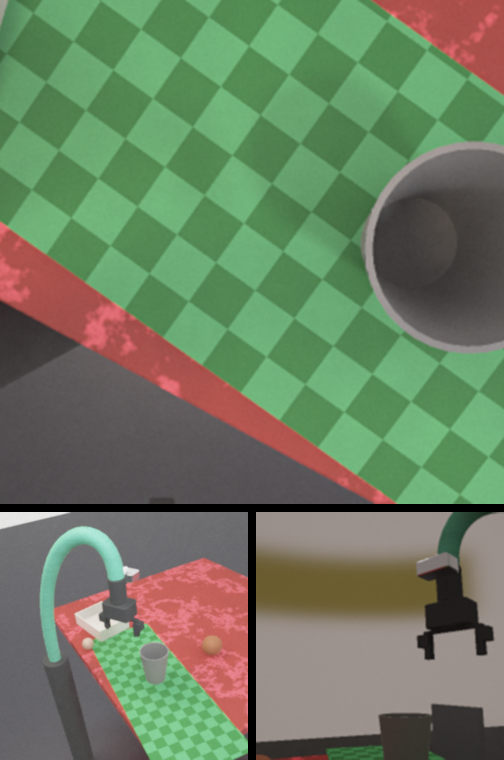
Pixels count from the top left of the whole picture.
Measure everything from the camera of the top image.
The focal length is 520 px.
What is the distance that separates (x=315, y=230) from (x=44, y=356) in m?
0.326

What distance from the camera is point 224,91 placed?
1.072ft

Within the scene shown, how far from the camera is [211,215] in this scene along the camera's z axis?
33.0cm

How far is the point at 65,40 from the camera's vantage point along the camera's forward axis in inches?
13.09

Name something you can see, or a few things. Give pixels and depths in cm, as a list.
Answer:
- cup (470, 247): 29.8 cm

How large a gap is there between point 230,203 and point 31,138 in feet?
0.430

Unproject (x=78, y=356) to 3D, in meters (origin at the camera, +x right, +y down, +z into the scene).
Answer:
(-0.314, 0.190, 0.967)

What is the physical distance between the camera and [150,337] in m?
0.338

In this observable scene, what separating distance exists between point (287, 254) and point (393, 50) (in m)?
0.141

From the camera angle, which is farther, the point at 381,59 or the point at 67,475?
the point at 67,475

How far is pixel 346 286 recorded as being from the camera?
0.326 m

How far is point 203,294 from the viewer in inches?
13.10

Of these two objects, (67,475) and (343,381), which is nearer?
(343,381)

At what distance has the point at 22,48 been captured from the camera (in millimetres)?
334

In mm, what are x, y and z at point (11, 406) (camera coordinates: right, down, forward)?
(-441, 283, 979)

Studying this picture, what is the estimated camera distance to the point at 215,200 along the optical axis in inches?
12.99

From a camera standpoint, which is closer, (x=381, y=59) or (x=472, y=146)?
(x=472, y=146)

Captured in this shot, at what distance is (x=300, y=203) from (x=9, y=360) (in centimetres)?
28.4
